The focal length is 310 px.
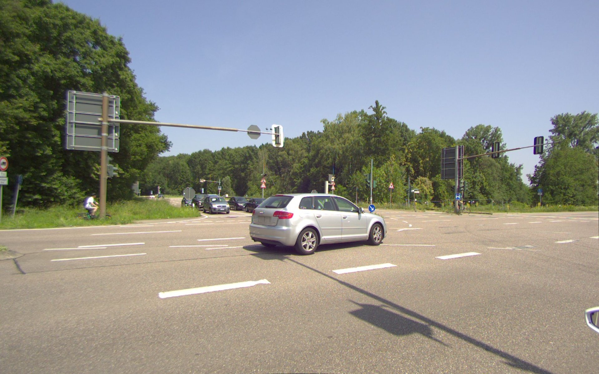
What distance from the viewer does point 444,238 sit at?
986 centimetres

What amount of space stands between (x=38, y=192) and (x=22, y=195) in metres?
1.09

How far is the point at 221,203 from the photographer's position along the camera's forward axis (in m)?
26.4

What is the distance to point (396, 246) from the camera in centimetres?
819

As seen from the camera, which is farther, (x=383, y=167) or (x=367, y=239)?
(x=383, y=167)

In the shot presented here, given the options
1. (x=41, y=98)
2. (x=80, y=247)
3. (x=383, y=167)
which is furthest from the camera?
(x=383, y=167)

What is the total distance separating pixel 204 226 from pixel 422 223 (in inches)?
443

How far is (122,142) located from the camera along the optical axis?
1104 inches

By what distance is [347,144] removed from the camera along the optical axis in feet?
230

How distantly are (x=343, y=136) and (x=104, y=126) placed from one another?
59.7 metres

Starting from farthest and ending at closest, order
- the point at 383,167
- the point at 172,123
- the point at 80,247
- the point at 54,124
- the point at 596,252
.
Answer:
the point at 383,167 > the point at 54,124 > the point at 172,123 > the point at 596,252 > the point at 80,247

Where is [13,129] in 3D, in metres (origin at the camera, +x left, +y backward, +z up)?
(18.59, -19.79, 3.71)

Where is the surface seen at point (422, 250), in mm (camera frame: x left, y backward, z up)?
(-3013, -7664, -1478)

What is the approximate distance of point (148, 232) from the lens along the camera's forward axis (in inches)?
437

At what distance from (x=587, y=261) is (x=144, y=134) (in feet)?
115

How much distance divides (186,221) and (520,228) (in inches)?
646

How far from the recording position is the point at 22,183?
21107mm

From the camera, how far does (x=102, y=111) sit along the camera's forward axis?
52.4 ft

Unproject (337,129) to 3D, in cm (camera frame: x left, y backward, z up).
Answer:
(-898, -7669, 1442)

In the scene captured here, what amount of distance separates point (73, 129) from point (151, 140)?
16.6 meters

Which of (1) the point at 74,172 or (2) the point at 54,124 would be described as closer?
(2) the point at 54,124

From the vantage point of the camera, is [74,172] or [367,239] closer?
[367,239]

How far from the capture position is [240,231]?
705 centimetres
